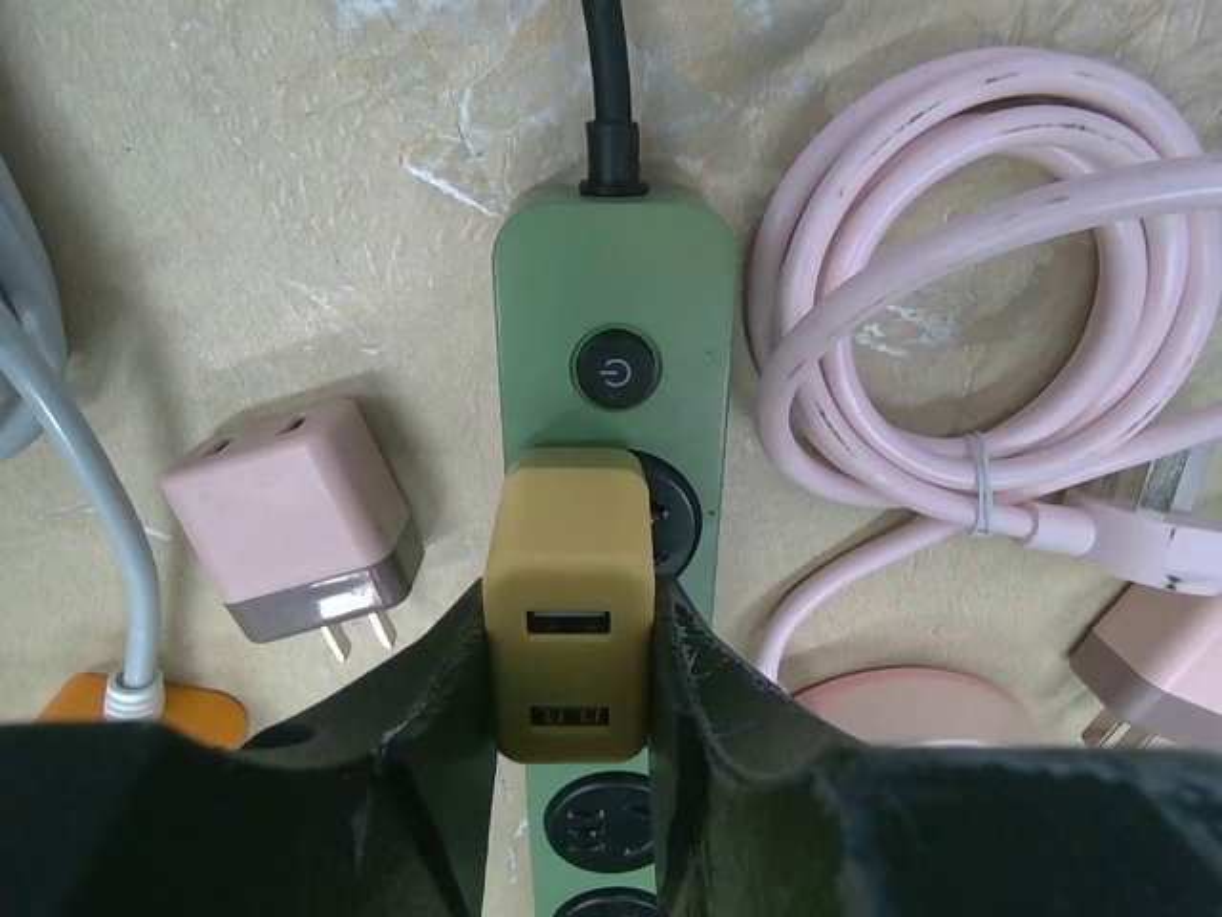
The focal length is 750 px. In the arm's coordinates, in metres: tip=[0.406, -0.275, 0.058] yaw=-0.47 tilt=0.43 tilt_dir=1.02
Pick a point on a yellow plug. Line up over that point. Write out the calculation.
Yellow plug: pixel (569, 558)
Where the gripper would land: (579, 589)
Gap right in the image ≈ -0.002 m
Gap up in the image ≈ 0.025 m
Image right, in the arm's axes = (cos(yaw), sin(yaw)) = (cos(-0.47), sin(-0.47)) = (0.892, -0.453)
Image up, in the arm's axes = (-sin(yaw), cos(yaw)) = (0.453, 0.892)
Move = gap right · image right + gap up · image up = -0.002 · (0.892, -0.453) + 0.025 · (0.453, 0.892) = (0.010, 0.023) m
New position = tip + move = (0.406, -0.275) + (0.010, 0.023) = (0.416, -0.252) m
Distance to move = √(0.010² + 0.023²) = 0.025 m
Lined up before the move (within 0.02 m)? 0.025 ≥ 0.02, so no
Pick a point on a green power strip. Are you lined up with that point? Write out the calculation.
Green power strip: pixel (617, 287)
Where the gripper would land: (579, 589)
Gap right in the image ≈ 0.008 m
Gap up in the image ≈ 0.058 m
Image right, in the arm's axes = (cos(yaw), sin(yaw)) = (cos(-0.47), sin(-0.47)) = (0.892, -0.453)
Image up, in the arm's axes = (-sin(yaw), cos(yaw)) = (0.453, 0.892)
Move = gap right · image right + gap up · image up = 0.008 · (0.892, -0.453) + 0.058 · (0.453, 0.892) = (0.033, 0.048) m
New position = tip + move = (0.406, -0.275) + (0.033, 0.048) = (0.439, -0.227) m
Distance to move = √(0.033² + 0.048²) = 0.058 m
Lined up (within 0.02 m)? 0.058 ≥ 0.02, so no
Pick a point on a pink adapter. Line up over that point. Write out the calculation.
Pink adapter: pixel (291, 507)
Where the gripper would land: (579, 589)
Gap right in the image ≈ -0.060 m
Gap up in the image ≈ 0.012 m
Image right, in the arm's axes = (cos(yaw), sin(yaw)) = (cos(-0.47), sin(-0.47)) = (0.892, -0.453)
Image up, in the arm's axes = (-sin(yaw), cos(yaw)) = (0.453, 0.892)
Move = gap right · image right + gap up · image up = -0.060 · (0.892, -0.453) + 0.012 · (0.453, 0.892) = (-0.048, 0.038) m
New position = tip + move = (0.406, -0.275) + (-0.048, 0.038) = (0.358, -0.237) m
Distance to move = √((-0.048)² + 0.038²) = 0.061 m
Lined up before the move (within 0.02 m)? 0.061 ≥ 0.02, so no
